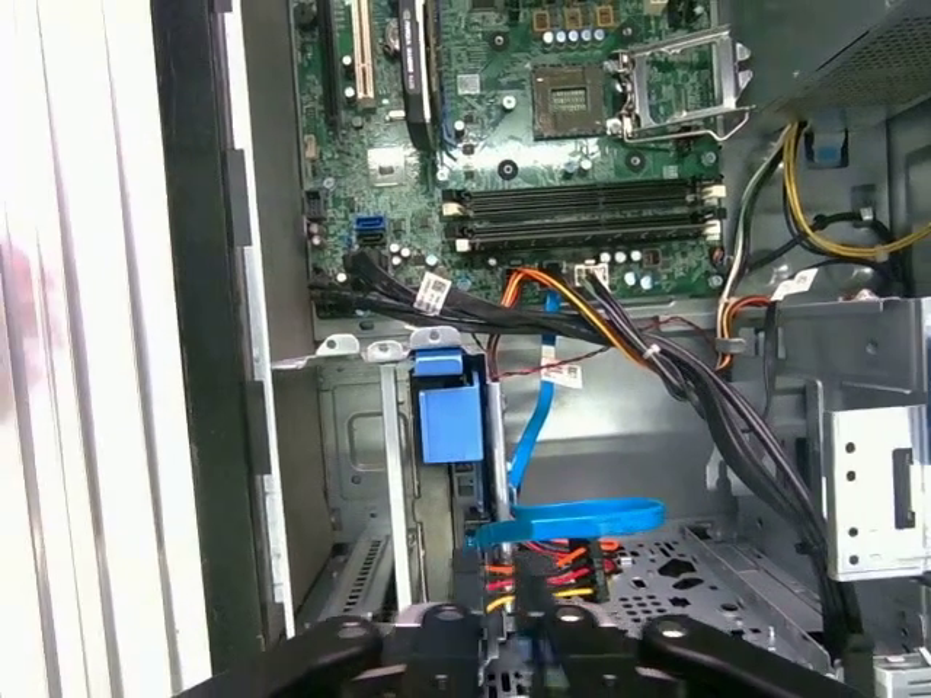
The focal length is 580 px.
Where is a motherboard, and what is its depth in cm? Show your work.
Location: (467, 156)
Edge pixels: (304, 150), (717, 150)
Apparent size = 717 − 304 = 413 px
Real size ≈ 24.2 cm
Depth = focal length × real size ÷ apparent size = 580 × 24.2 ÷ 413 = 34.0 cm
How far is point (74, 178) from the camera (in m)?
0.360
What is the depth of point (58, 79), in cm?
35.7
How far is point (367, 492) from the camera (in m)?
0.361
